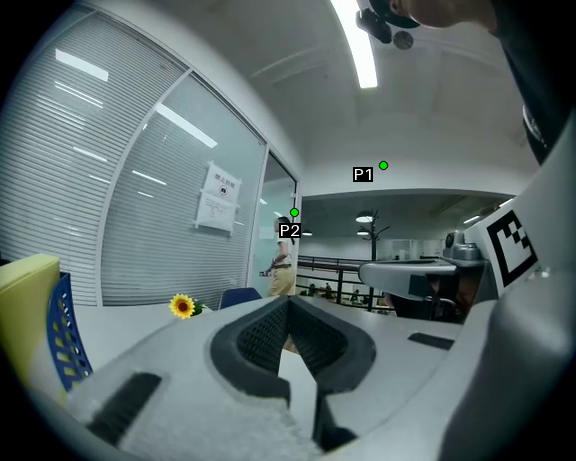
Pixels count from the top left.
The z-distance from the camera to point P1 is 1.91 meters.
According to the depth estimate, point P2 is 2.26 meters from the camera.
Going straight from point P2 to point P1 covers 1.74 meters.
